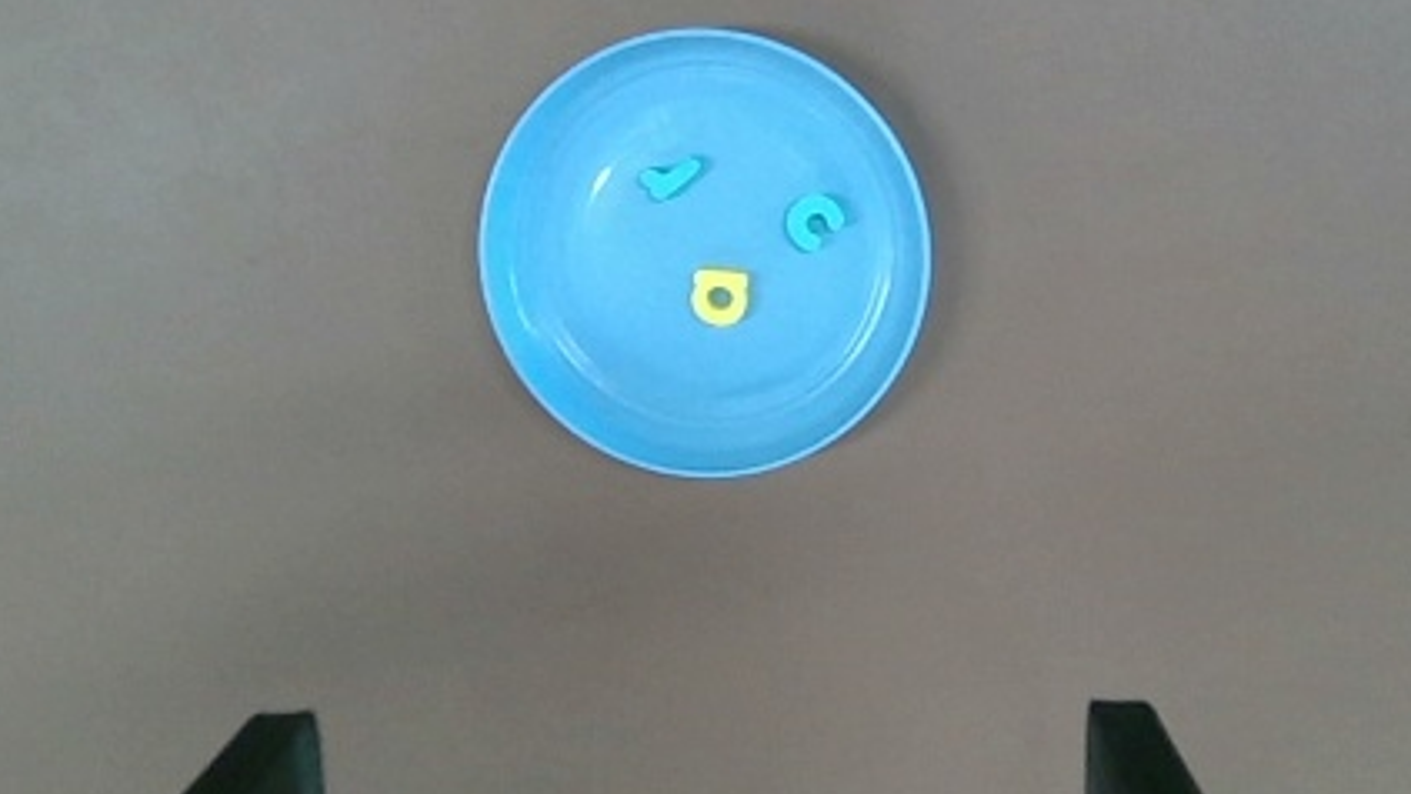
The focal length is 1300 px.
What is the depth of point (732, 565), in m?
0.607
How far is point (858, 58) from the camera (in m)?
0.568
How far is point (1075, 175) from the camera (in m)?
0.568
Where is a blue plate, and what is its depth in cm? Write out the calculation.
Location: (705, 231)
Endpoints: (482, 253), (928, 253)
Apparent size = 928 − 482 = 446 px
Physical size ≈ 19.6 cm
Distance from the camera = focal length × physical size / apparent size = 1300 × 19.6 / 446 = 57.1 cm
